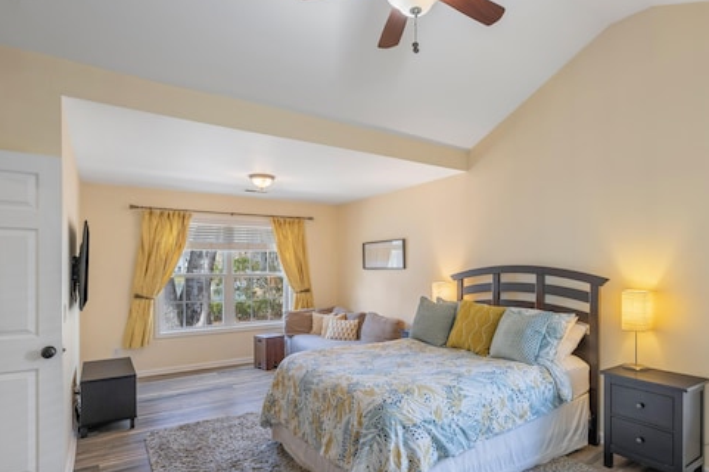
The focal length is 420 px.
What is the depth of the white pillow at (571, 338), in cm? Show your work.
Edges: (584, 323), (558, 360)
Physical size ≈ 36.8 cm
Size in the image = sqrt((584 - 558)^2 + (360 - 323)^2) = 45 px
Distance from the camera = focal length * physical size / size in the image = 420 * 36.8 / 45 = 343.5 cm
